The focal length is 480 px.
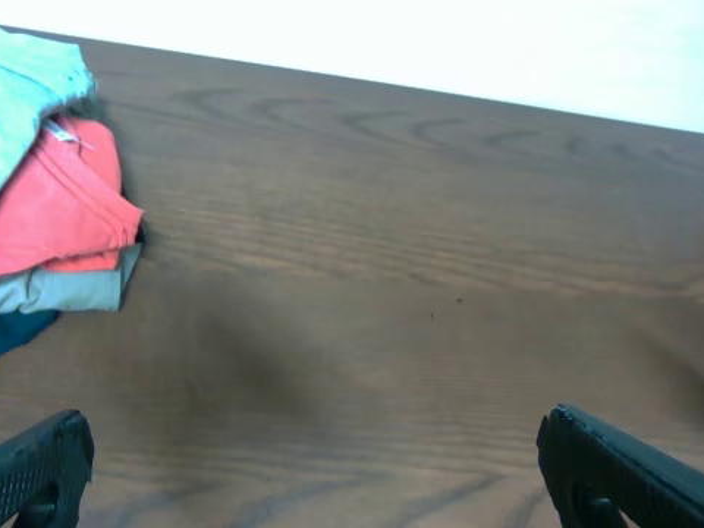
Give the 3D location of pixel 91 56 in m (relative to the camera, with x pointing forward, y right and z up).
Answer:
(0.562, -0.321, 0.256)

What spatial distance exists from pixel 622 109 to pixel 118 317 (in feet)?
2.58

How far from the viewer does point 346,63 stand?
0.66 m

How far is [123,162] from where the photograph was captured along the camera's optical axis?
47.5 centimetres

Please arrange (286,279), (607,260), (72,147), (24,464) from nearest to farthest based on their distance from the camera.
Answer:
(24,464)
(72,147)
(286,279)
(607,260)

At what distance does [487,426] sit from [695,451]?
0.20 meters

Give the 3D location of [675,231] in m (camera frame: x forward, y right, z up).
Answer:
(0.648, 0.420, 0.043)

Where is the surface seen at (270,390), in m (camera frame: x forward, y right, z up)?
(0.374, -0.065, -0.101)

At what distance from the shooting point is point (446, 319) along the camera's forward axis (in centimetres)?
46.3

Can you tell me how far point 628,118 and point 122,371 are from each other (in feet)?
2.69

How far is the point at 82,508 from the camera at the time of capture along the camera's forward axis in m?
0.29

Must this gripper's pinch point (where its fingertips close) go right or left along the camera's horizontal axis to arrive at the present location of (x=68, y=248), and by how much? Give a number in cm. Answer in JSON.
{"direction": "left", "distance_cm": 18.4}

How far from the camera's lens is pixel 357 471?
35.6 cm

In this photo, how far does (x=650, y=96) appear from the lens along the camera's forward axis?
761 millimetres

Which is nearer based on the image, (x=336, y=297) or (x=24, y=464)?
(x=24, y=464)

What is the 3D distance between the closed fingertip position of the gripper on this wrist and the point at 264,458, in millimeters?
276

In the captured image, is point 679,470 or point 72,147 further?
point 72,147

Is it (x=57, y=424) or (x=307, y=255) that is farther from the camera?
(x=307, y=255)

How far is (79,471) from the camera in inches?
3.46

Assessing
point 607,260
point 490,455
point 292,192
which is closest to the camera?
point 490,455

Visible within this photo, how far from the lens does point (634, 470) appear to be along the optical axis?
0.236 feet

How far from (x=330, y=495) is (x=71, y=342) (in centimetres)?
22.9

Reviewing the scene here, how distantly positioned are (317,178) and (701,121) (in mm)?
684

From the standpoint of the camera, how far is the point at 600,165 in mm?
698

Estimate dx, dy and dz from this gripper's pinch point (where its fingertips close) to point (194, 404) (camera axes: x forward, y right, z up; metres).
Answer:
(0.257, -0.111, -0.072)

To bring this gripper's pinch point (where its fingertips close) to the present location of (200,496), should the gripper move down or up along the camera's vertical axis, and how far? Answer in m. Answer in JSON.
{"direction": "down", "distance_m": 0.125}

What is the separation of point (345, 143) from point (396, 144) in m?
0.07
